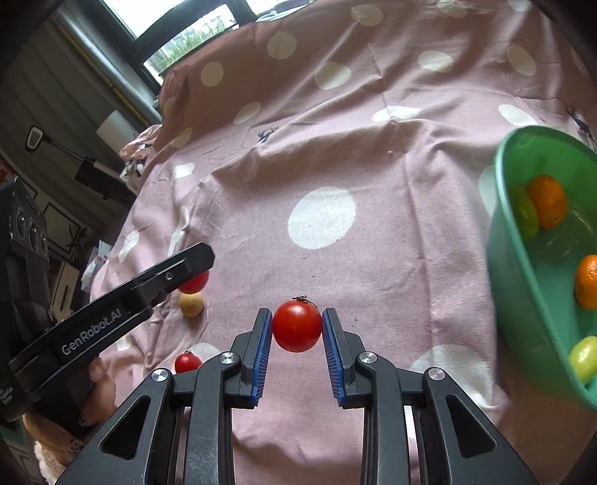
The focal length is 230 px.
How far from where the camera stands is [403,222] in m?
0.169

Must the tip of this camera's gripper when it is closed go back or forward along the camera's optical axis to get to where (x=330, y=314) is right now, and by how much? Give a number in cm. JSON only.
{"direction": "back", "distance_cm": 1.9}

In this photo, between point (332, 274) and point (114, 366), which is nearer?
point (332, 274)

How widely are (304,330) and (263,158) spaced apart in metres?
0.214

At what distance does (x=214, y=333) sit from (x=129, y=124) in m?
1.186

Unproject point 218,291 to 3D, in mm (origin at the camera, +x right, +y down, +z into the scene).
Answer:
(-81, 37, 225)

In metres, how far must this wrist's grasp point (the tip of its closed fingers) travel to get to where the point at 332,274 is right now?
0.066

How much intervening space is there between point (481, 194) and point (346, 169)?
5.45 inches

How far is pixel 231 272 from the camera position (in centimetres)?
23.1

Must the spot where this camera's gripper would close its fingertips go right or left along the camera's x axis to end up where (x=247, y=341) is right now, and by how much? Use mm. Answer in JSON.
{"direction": "left", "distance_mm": 23}

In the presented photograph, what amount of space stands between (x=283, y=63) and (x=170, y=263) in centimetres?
48.2

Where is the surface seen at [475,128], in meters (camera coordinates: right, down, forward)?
(0.216, -0.156, 0.184)

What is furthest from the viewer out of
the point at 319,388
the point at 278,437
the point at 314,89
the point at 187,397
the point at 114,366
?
the point at 314,89

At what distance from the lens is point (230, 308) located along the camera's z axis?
210mm

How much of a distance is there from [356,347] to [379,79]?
386mm

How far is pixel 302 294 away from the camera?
0.187 metres

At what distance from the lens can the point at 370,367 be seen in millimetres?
73

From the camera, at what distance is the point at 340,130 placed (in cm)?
22.8

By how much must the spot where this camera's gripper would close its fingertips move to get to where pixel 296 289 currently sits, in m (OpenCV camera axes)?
(-0.002, -0.009, 0.063)

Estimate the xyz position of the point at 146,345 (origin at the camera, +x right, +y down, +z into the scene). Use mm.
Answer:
(-171, 101, 205)

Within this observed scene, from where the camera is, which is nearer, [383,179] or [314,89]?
[383,179]

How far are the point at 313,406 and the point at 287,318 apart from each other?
8.1 centimetres

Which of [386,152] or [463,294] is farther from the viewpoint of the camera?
[386,152]

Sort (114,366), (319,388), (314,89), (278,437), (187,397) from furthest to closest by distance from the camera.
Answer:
1. (314,89)
2. (114,366)
3. (319,388)
4. (278,437)
5. (187,397)

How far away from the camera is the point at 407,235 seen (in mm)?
162

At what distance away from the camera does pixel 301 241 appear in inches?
8.40

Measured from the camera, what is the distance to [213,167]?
13.90 inches
